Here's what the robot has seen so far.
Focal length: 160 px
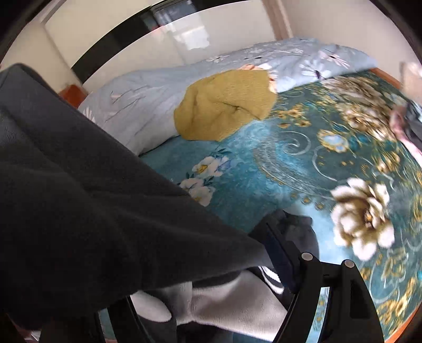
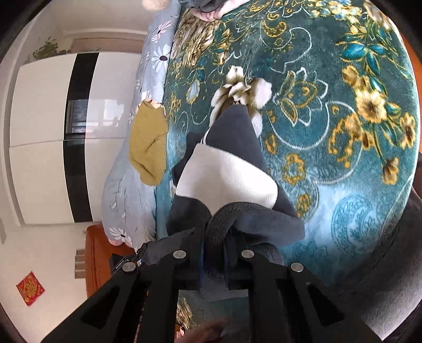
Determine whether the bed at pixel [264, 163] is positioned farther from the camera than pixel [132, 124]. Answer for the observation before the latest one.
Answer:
no
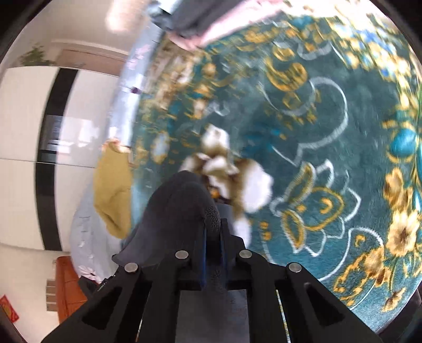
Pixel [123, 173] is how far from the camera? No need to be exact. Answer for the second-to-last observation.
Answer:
approx. 112cm
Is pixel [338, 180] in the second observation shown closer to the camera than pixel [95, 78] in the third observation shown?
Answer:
yes
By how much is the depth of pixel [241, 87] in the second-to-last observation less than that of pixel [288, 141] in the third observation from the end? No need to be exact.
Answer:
10cm
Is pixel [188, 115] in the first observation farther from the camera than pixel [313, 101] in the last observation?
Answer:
yes
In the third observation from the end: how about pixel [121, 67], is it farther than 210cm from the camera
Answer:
no
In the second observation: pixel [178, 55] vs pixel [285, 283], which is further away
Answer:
pixel [178, 55]
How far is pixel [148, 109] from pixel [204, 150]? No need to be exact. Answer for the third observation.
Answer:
approx. 30cm
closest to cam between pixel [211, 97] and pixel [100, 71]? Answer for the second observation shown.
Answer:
pixel [211, 97]
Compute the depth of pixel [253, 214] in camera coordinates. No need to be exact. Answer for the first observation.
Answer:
approx. 29cm
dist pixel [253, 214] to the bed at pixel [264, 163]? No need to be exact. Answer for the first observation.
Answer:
approx. 12cm
